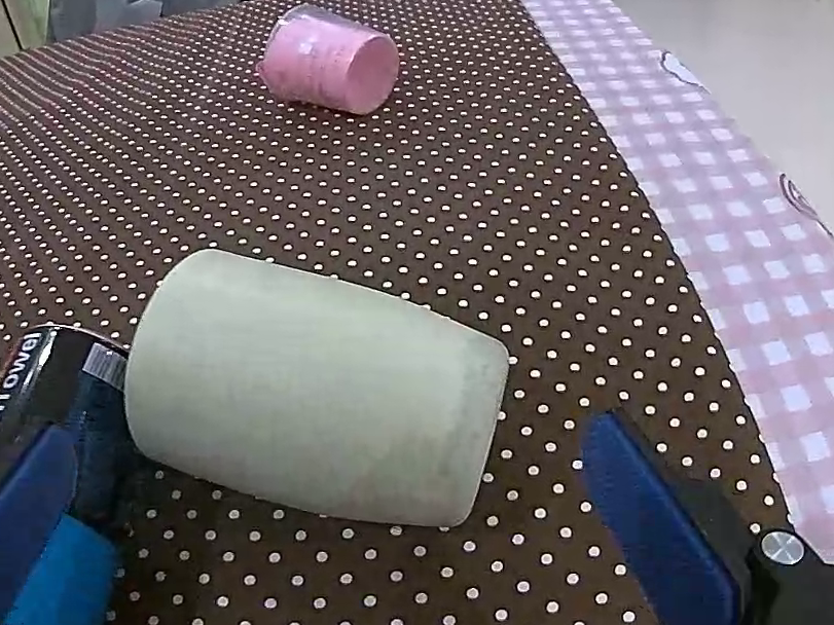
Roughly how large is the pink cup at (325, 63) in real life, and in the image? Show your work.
True size ≈ 8.5 cm
Edge pixels: (270, 40), (391, 90)
Apparent size = √((391 - 270)² + (90 - 40)²) = 131 px
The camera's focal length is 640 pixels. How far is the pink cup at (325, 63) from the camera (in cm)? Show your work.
Distance = focal length × true size / apparent size = 640 × 8.5 / 131 = 41.5 cm
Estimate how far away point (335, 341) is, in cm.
17.5
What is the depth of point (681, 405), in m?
0.207
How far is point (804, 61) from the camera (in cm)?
178.9
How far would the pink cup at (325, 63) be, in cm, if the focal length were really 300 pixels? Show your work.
Distance = focal length × true size / apparent size = 300 × 8.5 / 131 = 19.5 cm
